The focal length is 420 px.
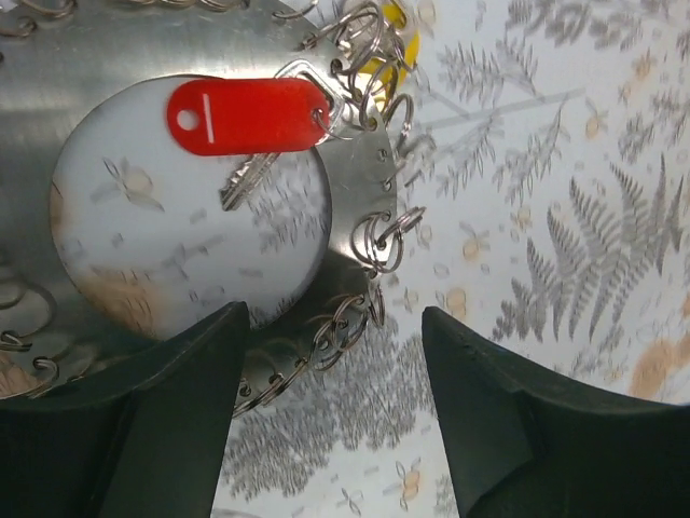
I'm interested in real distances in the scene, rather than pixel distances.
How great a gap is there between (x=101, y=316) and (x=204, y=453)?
2.26 inches

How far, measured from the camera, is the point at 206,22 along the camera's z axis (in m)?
0.123

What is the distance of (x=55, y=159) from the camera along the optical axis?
4.59 inches

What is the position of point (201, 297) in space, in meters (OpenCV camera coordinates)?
(-0.046, 0.012, 0.144)

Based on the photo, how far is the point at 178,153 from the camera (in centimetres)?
13.0

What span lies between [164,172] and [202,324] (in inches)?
1.92

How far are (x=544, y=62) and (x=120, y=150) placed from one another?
0.172 meters

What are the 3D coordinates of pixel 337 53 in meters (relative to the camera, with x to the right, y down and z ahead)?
(0.000, -0.070, 0.140)

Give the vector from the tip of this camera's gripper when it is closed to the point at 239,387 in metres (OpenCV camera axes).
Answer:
(-0.035, 0.029, 0.008)

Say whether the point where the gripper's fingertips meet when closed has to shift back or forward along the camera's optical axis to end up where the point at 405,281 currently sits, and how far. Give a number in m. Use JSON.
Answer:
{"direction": "forward", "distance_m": 0.030}

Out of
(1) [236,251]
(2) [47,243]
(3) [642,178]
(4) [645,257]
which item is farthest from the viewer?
(4) [645,257]

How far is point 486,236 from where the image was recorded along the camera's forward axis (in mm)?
192

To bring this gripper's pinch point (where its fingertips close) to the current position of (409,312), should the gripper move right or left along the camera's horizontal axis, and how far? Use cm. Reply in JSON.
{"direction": "right", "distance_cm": 3.3}

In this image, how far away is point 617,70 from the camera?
20.0 cm

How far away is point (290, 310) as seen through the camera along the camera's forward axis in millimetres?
159

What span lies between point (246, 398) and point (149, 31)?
0.412ft

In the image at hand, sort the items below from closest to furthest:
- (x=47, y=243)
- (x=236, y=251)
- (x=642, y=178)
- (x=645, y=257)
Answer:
(x=47, y=243)
(x=236, y=251)
(x=642, y=178)
(x=645, y=257)

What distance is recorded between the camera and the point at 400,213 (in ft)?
0.555

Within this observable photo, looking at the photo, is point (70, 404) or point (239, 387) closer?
point (70, 404)

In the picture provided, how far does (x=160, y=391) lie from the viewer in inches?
3.10

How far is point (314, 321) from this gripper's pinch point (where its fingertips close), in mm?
17

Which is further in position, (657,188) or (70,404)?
(657,188)

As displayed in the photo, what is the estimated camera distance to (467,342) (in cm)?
10.4

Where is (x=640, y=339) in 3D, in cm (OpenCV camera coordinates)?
(19.8, 5.0, 27.2)

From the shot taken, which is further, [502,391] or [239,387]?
[239,387]

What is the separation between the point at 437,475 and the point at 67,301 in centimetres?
19.2

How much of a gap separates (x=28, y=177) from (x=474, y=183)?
6.26 inches
